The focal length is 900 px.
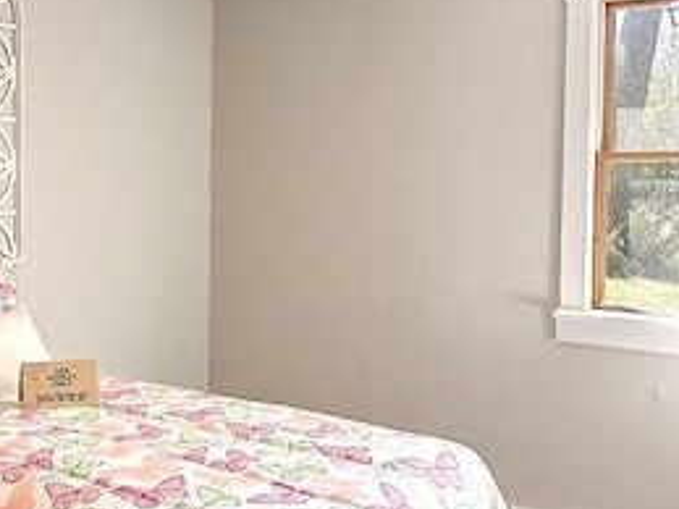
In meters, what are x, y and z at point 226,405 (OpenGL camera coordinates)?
(-0.38, -0.49, -2.98)

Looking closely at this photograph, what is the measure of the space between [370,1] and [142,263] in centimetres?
163

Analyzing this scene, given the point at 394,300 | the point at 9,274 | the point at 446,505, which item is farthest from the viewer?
the point at 394,300

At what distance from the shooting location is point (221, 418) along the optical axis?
2.80 m

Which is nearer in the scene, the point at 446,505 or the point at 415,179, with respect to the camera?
the point at 446,505

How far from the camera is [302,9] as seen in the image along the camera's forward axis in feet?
14.1

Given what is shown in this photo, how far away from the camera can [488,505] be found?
2.54 m

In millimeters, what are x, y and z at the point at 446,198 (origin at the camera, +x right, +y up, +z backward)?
(460, 250, -3977)

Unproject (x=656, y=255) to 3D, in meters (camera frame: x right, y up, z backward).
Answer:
(1.21, 0.00, -3.59)

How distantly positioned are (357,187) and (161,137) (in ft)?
3.26

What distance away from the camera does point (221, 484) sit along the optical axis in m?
2.22

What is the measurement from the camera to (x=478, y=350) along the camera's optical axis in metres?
3.96

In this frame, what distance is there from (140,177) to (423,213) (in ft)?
4.41

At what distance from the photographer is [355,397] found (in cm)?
430

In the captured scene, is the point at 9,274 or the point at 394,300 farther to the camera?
the point at 394,300

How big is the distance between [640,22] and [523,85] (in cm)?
50

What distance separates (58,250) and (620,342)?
2334mm

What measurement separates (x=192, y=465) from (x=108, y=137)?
212 cm

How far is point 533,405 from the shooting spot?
384 centimetres

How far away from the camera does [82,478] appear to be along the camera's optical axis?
222 cm

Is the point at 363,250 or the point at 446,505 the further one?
the point at 363,250

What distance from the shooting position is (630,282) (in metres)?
3.65

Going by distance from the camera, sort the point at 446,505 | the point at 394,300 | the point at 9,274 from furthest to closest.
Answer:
the point at 394,300 > the point at 9,274 > the point at 446,505
